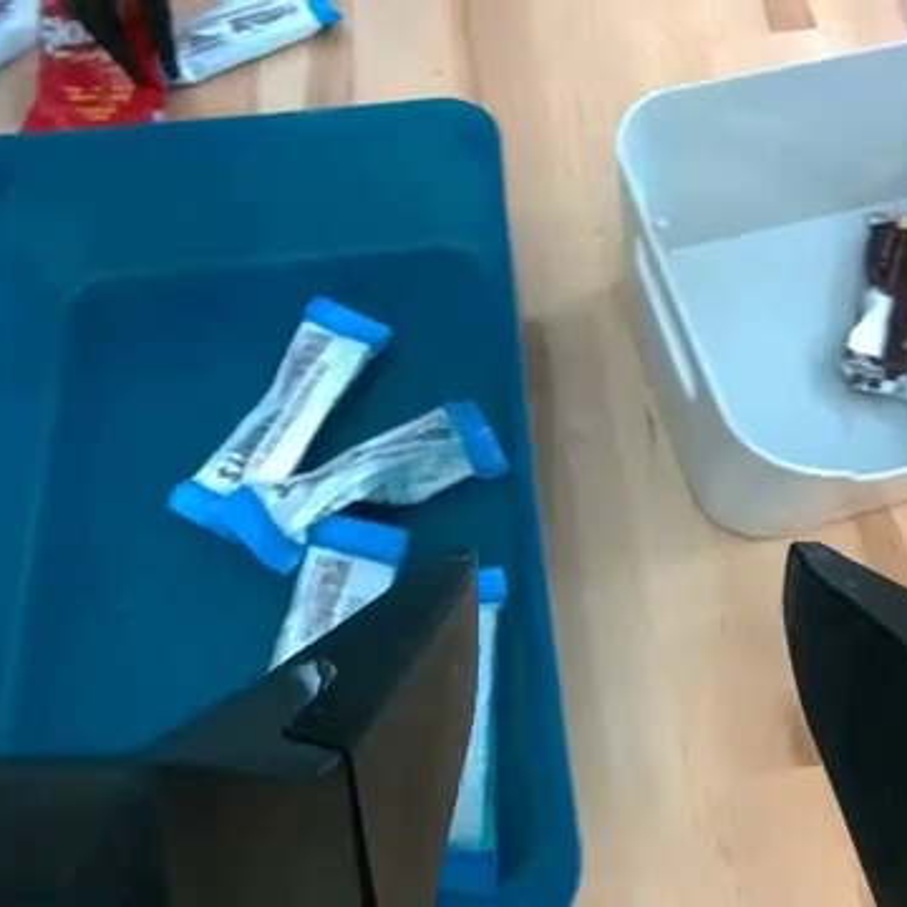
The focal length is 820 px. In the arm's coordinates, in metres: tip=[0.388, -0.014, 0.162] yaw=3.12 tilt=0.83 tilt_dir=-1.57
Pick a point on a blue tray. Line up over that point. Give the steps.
Blue tray: pixel (44, 618)
Spot straight below the gripper: (621, 746)
Gap right in the picture ≈ -0.189 m
Gap up in the picture ≈ 0.038 m
Picture right, in the arm's axes = (cos(yaw), sin(yaw)) = (cos(3.12), sin(3.12)) = (-1.000, 0.022)
Picture up, in the arm's axes = (-sin(yaw), cos(yaw)) = (-0.022, -1.000)
Move = gap right × picture right + gap up × picture up = -0.189 × (-1.000, 0.022) + 0.038 × (-0.022, -1.000) = (0.188, -0.042) m
New position = tip + move = (0.388, -0.014) + (0.188, -0.042) = (0.576, -0.056) m
Length of the move = √(0.188² + (-0.042)²) = 0.193 m
Lined up to begin with (within 0.02 m)? 0.193 ≥ 0.02, so no
